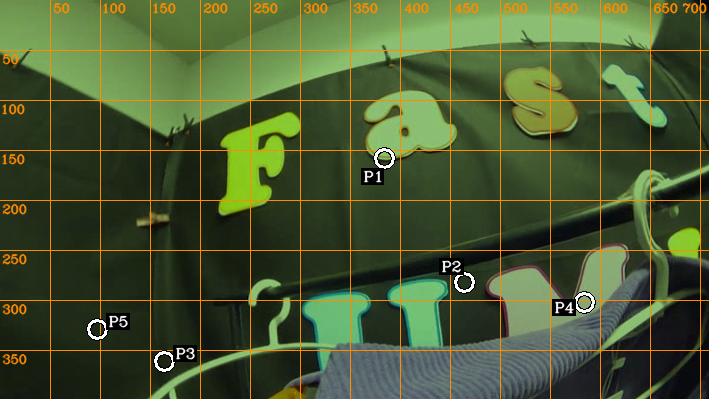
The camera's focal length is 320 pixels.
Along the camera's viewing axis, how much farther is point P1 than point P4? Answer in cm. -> About 27.4cm.
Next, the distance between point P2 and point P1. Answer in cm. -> About 38.0cm.
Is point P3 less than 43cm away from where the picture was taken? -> No.
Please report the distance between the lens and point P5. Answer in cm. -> About 55.2cm.
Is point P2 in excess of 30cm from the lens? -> Yes.
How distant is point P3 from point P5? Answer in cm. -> About 24.3cm.
